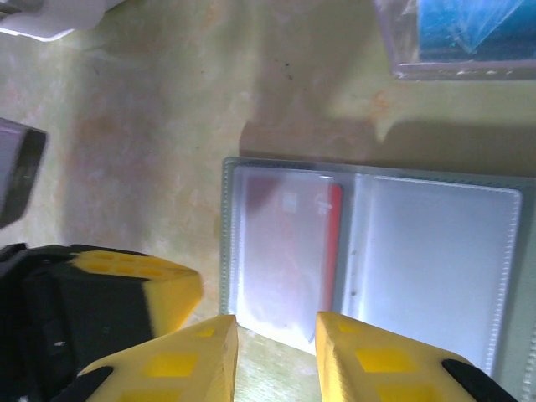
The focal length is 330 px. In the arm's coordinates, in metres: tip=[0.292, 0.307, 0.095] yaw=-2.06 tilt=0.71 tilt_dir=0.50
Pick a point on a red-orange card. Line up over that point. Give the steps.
Red-orange card: at (289, 251)
Spot straight below the gripper: (364, 269)
Offset right in the picture ≈ -0.040 m
Offset up in the picture ≈ 0.005 m
Picture right, in the arm's axes = (cos(yaw), sin(yaw)) = (cos(-2.06), sin(-2.06)) = (-0.470, -0.883)
Picture up, in the arm's axes = (-sin(yaw), cos(yaw)) = (0.883, -0.470)
Move = offset right × picture right + offset up × picture up = -0.040 × (-0.470, -0.883) + 0.005 × (0.883, -0.470) = (0.023, 0.033) m
New position = tip + move = (0.292, 0.307) + (0.023, 0.033) = (0.315, 0.340) m
Length of the move = √(0.023² + 0.033²) = 0.040 m
Lined up already (within 0.02 m)? 0.040 ≥ 0.02, so no
